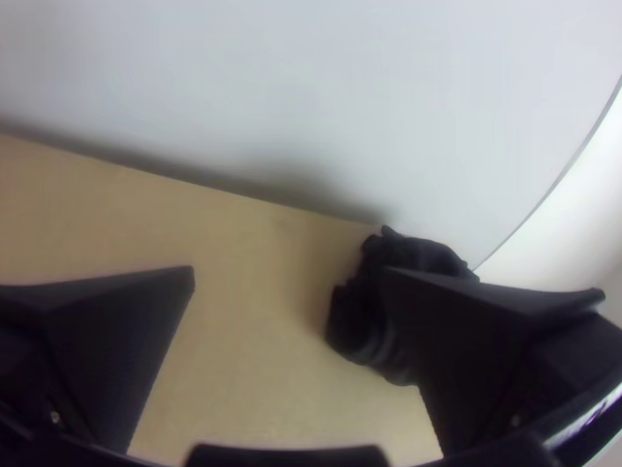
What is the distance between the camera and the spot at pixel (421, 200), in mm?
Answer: 623 millimeters.
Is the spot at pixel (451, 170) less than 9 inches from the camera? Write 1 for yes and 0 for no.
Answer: 0
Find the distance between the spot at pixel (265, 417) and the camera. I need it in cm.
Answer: 27.9 centimeters.
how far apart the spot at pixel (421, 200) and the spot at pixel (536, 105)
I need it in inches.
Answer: 12.8 inches.
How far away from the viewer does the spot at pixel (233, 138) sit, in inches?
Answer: 20.5 inches.
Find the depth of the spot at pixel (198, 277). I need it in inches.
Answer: 14.0 inches.
